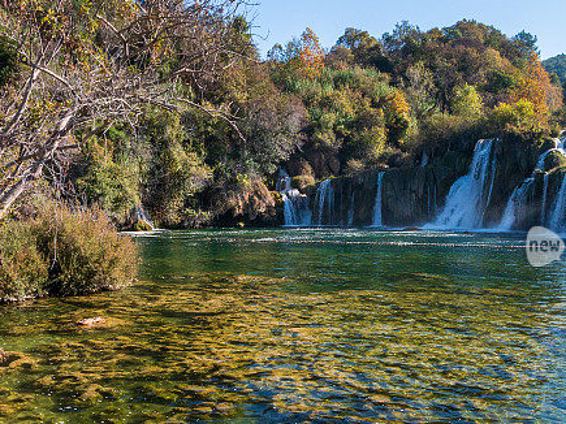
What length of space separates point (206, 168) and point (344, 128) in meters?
21.8

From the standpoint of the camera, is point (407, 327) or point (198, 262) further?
point (198, 262)

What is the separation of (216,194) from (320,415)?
41.4 meters

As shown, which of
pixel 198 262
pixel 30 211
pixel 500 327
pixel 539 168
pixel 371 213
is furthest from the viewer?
pixel 371 213

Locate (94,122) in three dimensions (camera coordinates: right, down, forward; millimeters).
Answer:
(-2122, -994, 6420)

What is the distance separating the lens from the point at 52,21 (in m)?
5.77

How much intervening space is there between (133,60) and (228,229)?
35.2 metres

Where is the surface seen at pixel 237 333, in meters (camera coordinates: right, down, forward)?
(-0.79, 2.13, 9.64)

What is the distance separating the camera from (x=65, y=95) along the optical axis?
21.1 feet

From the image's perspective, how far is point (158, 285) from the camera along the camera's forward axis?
15.1 m

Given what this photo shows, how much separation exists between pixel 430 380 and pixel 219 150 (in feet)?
135

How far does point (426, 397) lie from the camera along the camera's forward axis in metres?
6.49

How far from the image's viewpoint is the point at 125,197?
3562 centimetres

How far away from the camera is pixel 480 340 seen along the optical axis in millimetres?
9169

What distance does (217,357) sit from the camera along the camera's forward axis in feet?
26.9

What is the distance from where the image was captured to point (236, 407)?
6.20m

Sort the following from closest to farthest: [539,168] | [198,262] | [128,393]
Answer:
1. [128,393]
2. [198,262]
3. [539,168]

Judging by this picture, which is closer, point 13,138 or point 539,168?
point 13,138

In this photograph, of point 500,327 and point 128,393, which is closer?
point 128,393

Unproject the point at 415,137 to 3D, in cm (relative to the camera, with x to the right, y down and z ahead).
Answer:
(1340, -746, 5660)

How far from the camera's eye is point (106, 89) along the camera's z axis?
5926 millimetres

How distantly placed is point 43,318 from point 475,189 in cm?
3860

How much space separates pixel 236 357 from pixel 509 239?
2651 cm
